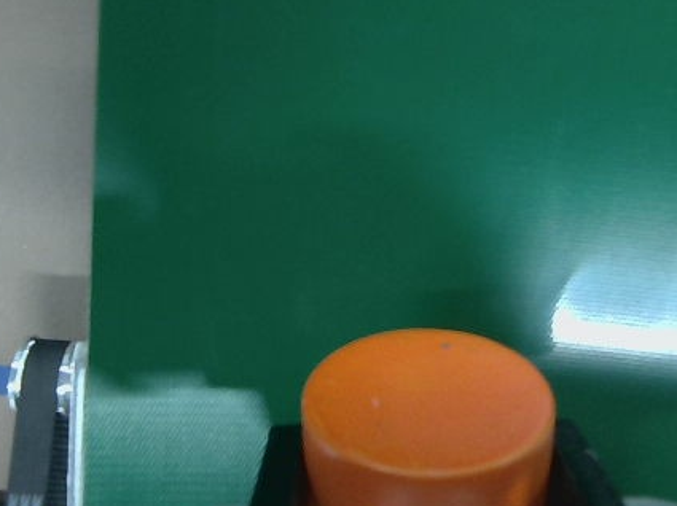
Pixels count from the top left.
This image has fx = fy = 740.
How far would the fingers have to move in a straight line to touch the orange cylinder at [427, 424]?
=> 2.9 centimeters
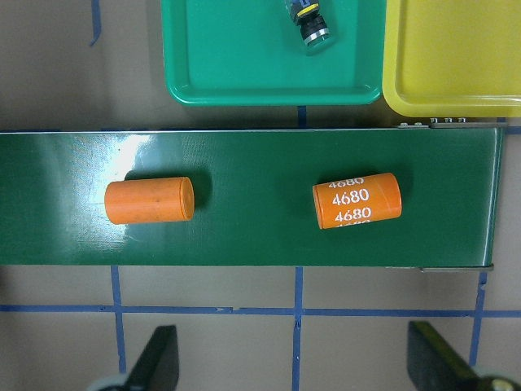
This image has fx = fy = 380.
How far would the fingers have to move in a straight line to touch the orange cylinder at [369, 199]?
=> 24.3 centimeters
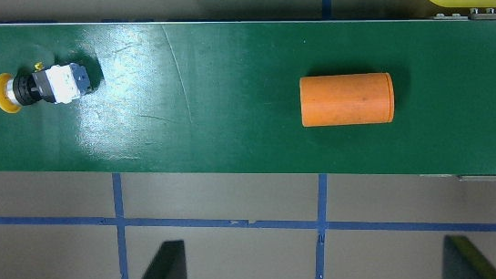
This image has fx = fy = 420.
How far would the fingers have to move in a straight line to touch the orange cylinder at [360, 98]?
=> 23.0 centimeters
